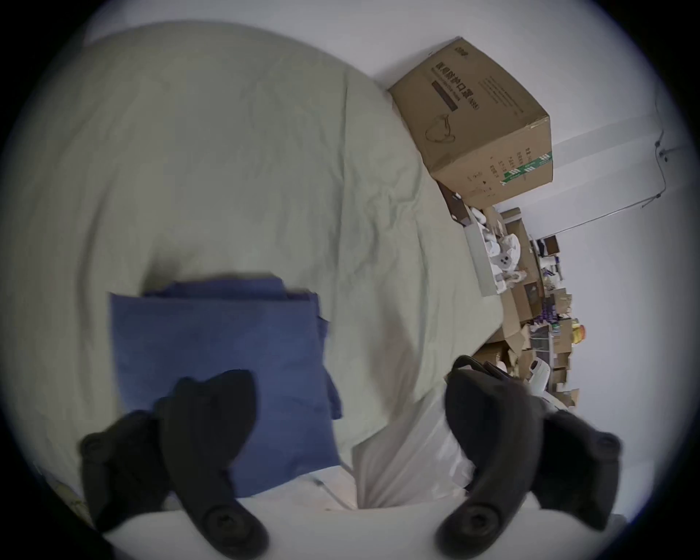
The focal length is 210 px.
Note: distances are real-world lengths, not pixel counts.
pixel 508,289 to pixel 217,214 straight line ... 141.6 centimetres
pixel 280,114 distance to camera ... 28.2 centimetres
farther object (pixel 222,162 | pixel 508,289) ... pixel 508,289
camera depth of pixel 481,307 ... 64.1 centimetres
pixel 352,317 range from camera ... 28.3 centimetres
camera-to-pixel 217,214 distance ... 19.7 centimetres
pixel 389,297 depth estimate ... 34.0 centimetres
